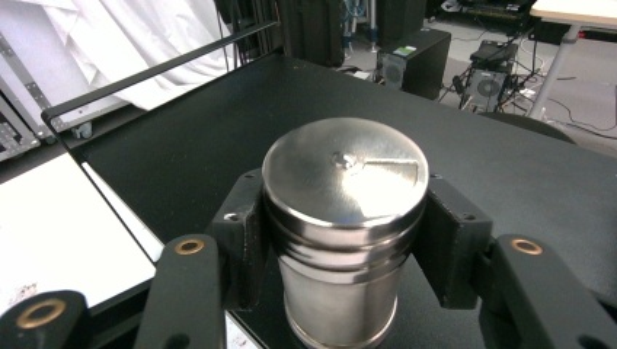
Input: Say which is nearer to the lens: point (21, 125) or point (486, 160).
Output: point (486, 160)
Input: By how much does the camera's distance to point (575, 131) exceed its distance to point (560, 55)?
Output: 0.29m
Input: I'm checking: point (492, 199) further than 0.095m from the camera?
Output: yes
